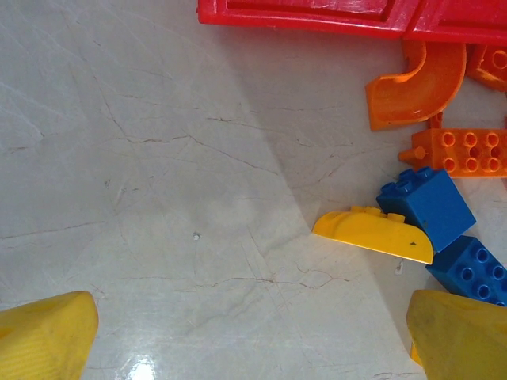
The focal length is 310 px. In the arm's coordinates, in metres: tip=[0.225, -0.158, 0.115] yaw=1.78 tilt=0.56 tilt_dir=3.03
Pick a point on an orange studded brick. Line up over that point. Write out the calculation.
Orange studded brick: at (467, 150)
Where the gripper would land: (218, 260)
Offset right in the image ~ 0.157 m
Offset up in the image ~ 0.068 m
Image right, in the arm's axes = (cos(yaw), sin(yaw)) = (cos(1.78), sin(1.78)) = (-0.208, 0.978)
Image up, in the arm's axes = (-sin(yaw), cos(yaw)) = (-0.978, -0.208)
Move = offset right * image right + offset up * image up = 0.157 * (-0.208, 0.978) + 0.068 * (-0.978, -0.208) = (-0.099, 0.139) m
New position = tip + move = (0.225, -0.158) + (-0.099, 0.139) = (0.126, -0.019) m
Length of the move = sqrt((-0.099)**2 + 0.139**2) = 0.171 m
Lined up before moving (within 0.02 m)? 0.171 >= 0.02, so no
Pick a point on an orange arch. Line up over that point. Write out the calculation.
Orange arch: at (416, 83)
Where the gripper would land: (218, 260)
Offset right in the image ~ 0.125 m
Offset up in the image ~ 0.111 m
Image right, in the arm's axes = (cos(yaw), sin(yaw)) = (cos(1.78), sin(1.78)) = (-0.208, 0.978)
Image up, in the arm's axes = (-sin(yaw), cos(yaw)) = (-0.978, -0.208)
Move = offset right * image right + offset up * image up = 0.125 * (-0.208, 0.978) + 0.111 * (-0.978, -0.208) = (-0.135, 0.099) m
New position = tip + move = (0.225, -0.158) + (-0.135, 0.099) = (0.090, -0.059) m
Length of the move = sqrt((-0.135)**2 + 0.099**2) = 0.167 m
Lined up before moving (within 0.02 m)? 0.167 >= 0.02, so no
